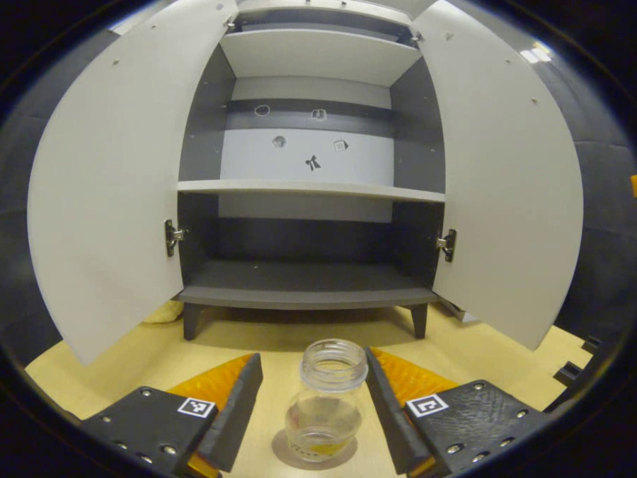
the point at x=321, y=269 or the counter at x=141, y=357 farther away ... the point at x=321, y=269
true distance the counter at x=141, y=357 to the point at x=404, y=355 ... 54.4 centimeters
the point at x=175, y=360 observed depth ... 31.4 centimeters
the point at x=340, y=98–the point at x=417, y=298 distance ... 66.6 centimeters
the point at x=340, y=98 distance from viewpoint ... 58.1 centimeters
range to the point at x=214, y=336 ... 42.0 centimeters
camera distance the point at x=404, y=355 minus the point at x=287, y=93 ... -16.8 centimeters
